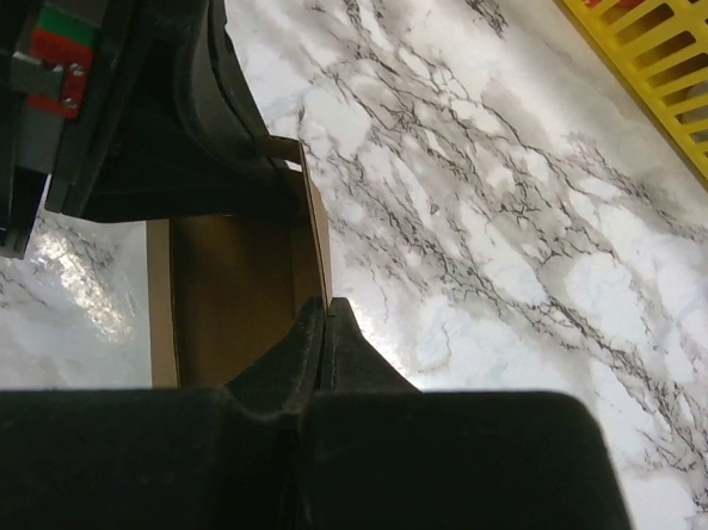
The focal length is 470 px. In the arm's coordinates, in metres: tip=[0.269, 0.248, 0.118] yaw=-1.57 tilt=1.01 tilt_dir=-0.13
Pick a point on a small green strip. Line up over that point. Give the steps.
Small green strip: pixel (54, 22)
Going straight down, the gripper lands at: (299, 307)
Offset right in the picture ~ -0.054 m
Offset up in the picture ~ 0.045 m
Picture right, in the arm's axes = (cos(yaw), sin(yaw)) = (cos(-1.57), sin(-1.57)) = (0.001, -1.000)
Picture up, in the arm's axes = (-sin(yaw), cos(yaw)) = (1.000, 0.001)
Move = offset right * picture right + offset up * picture up = -0.054 * (0.001, -1.000) + 0.045 * (1.000, 0.001) = (0.045, 0.054) m
Target = tip + move = (0.269, 0.248) + (0.045, 0.054) = (0.314, 0.302) m
Distance to move = sqrt(0.045**2 + 0.054**2) = 0.070 m
Lined up before moving (within 0.02 m)? 0.070 >= 0.02, so no
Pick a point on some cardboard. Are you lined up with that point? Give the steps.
Cardboard: pixel (232, 279)
Going straight down, the gripper lands at: (299, 307)
Offset right in the picture ~ -0.035 m
Offset up in the picture ~ 0.014 m
Picture right, in the arm's axes = (cos(yaw), sin(yaw)) = (cos(-1.57), sin(-1.57)) = (0.001, -1.000)
Picture up, in the arm's axes = (-sin(yaw), cos(yaw)) = (1.000, 0.001)
Move = offset right * picture right + offset up * picture up = -0.035 * (0.001, -1.000) + 0.014 * (1.000, 0.001) = (0.014, 0.035) m
Target = tip + move = (0.269, 0.248) + (0.014, 0.035) = (0.283, 0.283) m
Distance to move = sqrt(0.014**2 + 0.035**2) = 0.038 m
Lined up (within 0.02 m)? 0.038 >= 0.02, so no
